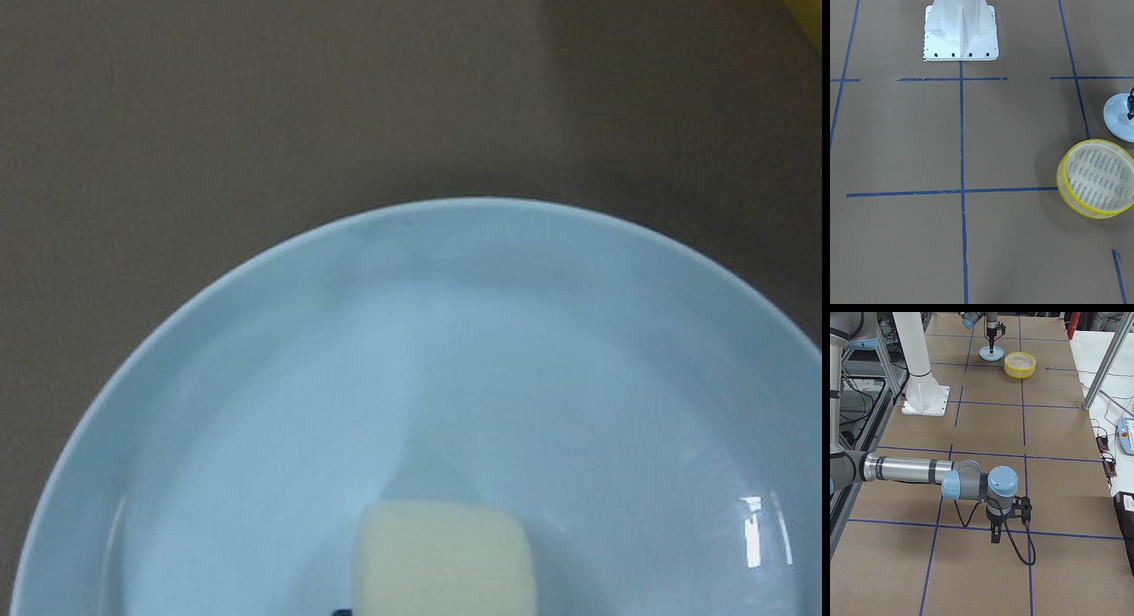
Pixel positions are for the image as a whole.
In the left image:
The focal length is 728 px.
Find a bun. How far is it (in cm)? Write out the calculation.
Position in the image: (444, 569)
Opposite edges: (356, 567), (532, 567)
Apparent size = 532 - 356 = 176 px
True size: about 3.1 cm
Distance = focal length * true size / apparent size = 728 * 3.1 / 176 = 12.8 cm
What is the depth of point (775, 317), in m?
0.15
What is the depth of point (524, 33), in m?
0.17
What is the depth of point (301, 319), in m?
0.16
